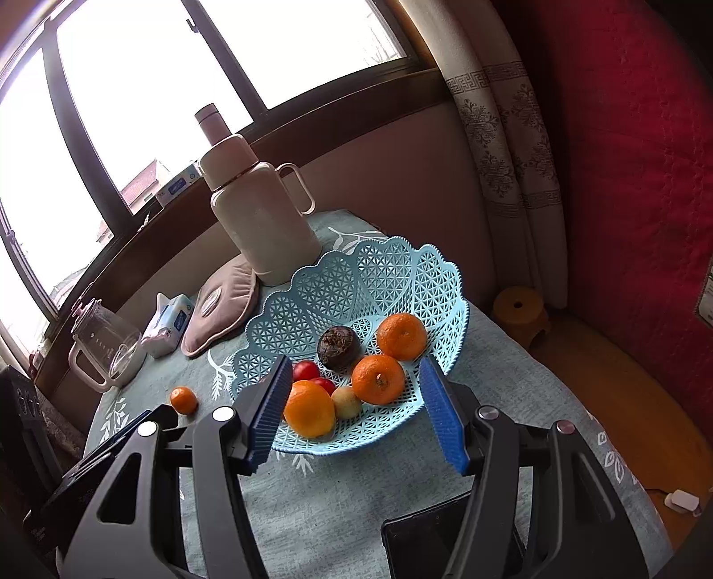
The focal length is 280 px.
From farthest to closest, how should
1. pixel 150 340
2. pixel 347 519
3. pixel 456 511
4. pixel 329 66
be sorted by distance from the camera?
1. pixel 329 66
2. pixel 150 340
3. pixel 347 519
4. pixel 456 511

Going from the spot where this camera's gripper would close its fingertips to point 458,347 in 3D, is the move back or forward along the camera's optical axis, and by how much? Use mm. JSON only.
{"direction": "forward", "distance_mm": 25}

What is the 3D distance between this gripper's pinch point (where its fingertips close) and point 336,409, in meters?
0.086

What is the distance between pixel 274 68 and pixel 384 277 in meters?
0.734

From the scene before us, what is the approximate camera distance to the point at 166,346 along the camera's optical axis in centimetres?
43.4

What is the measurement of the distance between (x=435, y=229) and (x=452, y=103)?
0.416 m

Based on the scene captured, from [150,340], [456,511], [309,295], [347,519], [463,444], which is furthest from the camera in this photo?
[150,340]

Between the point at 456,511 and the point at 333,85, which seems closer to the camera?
the point at 456,511

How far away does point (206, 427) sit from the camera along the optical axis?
6.7 centimetres

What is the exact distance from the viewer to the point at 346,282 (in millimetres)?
304

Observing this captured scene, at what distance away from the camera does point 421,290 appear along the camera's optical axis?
9.77 inches

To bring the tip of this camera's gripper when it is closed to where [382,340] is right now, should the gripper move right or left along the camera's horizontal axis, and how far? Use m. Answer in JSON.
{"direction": "right", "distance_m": 0.022}

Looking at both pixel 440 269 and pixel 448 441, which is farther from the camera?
pixel 440 269

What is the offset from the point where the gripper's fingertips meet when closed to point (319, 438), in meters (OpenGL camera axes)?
(-0.026, -0.068, -0.047)

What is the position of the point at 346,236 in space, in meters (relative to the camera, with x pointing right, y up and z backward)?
(-0.012, 0.093, -0.450)

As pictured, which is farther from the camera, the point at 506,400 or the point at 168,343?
the point at 168,343

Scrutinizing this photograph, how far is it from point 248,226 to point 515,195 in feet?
2.389

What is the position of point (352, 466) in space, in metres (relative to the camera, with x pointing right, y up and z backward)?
(-0.001, -0.129, -0.174)

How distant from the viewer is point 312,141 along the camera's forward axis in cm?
59.1

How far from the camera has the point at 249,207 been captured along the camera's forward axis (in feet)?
1.215

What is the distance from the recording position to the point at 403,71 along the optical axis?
65.2cm

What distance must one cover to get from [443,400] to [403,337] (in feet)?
0.398

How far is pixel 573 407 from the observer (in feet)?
0.428

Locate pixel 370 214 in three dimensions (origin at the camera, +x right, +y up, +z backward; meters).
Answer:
(0.046, 0.211, -0.724)

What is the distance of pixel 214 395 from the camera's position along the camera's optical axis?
0.975ft

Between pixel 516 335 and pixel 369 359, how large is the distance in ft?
2.773

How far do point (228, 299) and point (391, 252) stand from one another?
261 mm
